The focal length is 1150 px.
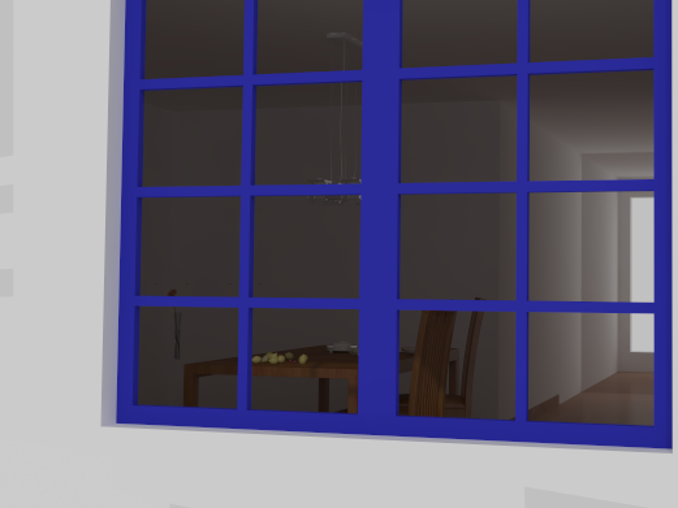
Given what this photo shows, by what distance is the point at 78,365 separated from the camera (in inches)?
142

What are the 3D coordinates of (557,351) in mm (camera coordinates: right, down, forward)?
(2034, 911, 10636)

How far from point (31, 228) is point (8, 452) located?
27.5 inches

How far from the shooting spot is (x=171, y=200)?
30.9ft

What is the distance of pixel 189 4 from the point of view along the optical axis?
18.8ft

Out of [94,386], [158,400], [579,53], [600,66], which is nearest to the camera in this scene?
[600,66]

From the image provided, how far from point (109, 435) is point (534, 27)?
3.45m

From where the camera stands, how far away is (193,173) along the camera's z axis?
9368 millimetres

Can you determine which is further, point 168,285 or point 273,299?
point 168,285

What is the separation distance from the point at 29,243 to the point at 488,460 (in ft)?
5.20

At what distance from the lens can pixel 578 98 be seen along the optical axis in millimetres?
8281

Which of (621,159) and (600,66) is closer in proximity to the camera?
(600,66)

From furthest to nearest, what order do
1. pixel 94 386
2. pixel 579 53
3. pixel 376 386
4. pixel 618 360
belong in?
1. pixel 618 360
2. pixel 579 53
3. pixel 94 386
4. pixel 376 386

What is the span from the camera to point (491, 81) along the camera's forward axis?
766 centimetres

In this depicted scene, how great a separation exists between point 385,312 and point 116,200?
0.94 meters

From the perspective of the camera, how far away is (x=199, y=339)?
9.31 m

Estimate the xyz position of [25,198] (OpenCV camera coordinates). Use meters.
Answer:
(-0.97, -0.18, 3.70)

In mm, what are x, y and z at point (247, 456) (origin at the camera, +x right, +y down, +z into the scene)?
(-260, 587, 3405)

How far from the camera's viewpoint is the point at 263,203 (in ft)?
30.0

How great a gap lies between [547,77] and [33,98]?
4463 mm

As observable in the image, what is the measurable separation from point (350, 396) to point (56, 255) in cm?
211

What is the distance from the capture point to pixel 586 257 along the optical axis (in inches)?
481
